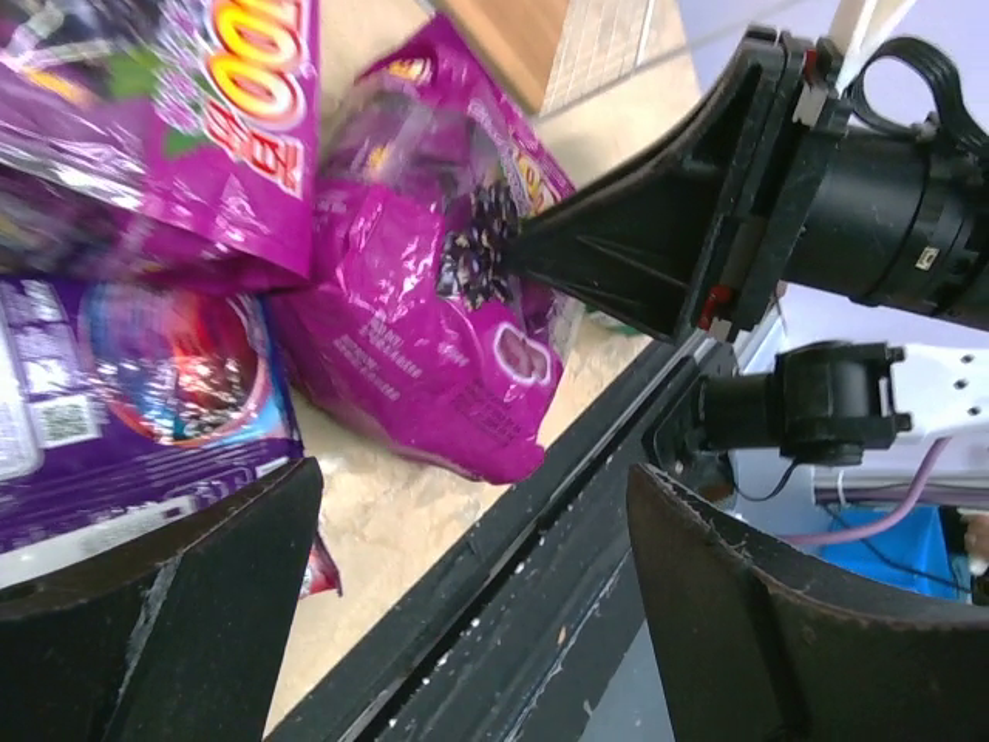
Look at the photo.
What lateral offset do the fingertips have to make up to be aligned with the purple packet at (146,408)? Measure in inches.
It's 3.6 in left.
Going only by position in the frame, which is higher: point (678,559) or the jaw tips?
In the frame, the jaw tips appear higher than point (678,559).
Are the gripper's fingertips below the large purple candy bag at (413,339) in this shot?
Yes.
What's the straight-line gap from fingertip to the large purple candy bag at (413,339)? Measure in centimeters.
6.7 cm from the fingertips.
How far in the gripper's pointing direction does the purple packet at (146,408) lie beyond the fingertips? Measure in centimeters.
Something like 2.4 cm.
